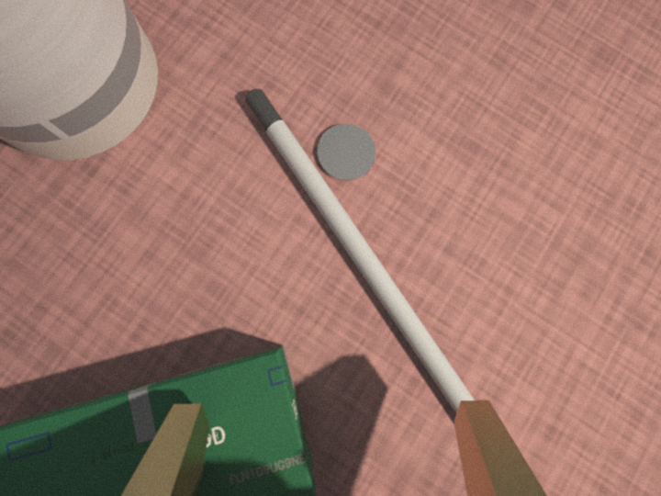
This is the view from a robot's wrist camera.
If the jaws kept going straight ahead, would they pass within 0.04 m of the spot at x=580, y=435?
No.

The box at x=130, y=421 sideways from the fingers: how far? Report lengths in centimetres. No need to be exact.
Left 5 cm.

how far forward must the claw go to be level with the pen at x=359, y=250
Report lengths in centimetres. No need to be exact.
Approx. 5 cm.

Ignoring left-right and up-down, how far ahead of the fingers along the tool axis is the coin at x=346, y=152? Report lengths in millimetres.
Approx. 78 mm.

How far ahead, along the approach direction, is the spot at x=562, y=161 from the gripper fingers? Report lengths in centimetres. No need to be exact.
Approx. 8 cm.

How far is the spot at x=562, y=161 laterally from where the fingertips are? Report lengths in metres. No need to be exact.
Right 0.08 m.

